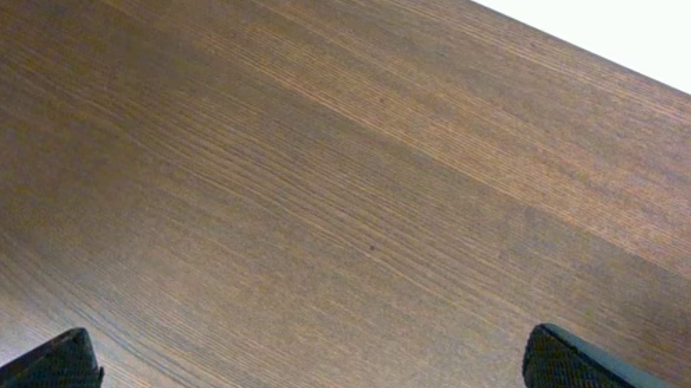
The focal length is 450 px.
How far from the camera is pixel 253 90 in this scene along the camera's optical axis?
15.92 inches

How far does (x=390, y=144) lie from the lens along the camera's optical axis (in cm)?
39.9

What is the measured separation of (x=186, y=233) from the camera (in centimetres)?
38.7

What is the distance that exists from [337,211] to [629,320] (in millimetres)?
254

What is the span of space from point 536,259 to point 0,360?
0.468m

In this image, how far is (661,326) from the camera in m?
0.381

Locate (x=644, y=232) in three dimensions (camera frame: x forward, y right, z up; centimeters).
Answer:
(39.1, 25.0, -3.2)

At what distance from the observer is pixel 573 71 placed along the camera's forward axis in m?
0.410

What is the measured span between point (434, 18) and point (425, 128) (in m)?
0.104

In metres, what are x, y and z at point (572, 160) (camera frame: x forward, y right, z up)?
(0.399, 0.194, 0.029)

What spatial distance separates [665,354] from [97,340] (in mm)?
471

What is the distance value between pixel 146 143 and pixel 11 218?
14.0cm

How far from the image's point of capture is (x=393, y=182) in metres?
0.395

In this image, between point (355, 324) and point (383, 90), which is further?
point (383, 90)

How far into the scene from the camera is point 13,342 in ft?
1.219

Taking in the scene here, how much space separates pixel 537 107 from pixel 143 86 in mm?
355

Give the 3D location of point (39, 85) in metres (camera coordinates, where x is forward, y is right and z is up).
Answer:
(0.403, -0.288, 0.103)

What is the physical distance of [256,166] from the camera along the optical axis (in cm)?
39.5

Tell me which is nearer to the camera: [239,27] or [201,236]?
[201,236]

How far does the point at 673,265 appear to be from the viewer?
1.272ft

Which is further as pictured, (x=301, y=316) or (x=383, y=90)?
(x=383, y=90)
